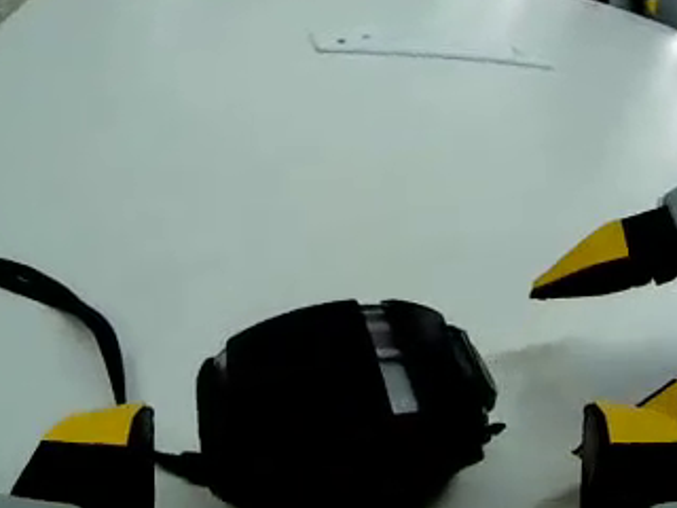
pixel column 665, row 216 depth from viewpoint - 0.151 metres
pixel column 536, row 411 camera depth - 0.186 metres
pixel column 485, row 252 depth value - 0.253 metres
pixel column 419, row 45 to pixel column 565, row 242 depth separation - 0.201 metres
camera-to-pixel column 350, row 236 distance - 0.252 metres
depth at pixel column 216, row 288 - 0.218 metres
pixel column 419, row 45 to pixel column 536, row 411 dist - 0.422 metres
